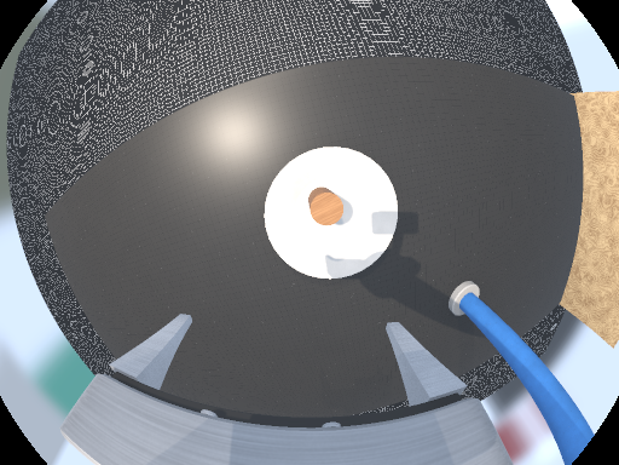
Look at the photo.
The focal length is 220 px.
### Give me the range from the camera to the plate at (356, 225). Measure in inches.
14.2 inches.

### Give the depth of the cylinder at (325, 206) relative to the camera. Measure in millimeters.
271 millimeters.

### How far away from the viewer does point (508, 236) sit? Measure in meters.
0.388 meters.

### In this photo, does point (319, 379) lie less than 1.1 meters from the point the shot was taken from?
Yes.

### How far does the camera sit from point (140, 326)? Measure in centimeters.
42.7 centimeters.

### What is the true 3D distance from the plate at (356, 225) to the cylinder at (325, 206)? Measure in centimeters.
11.0 centimeters.

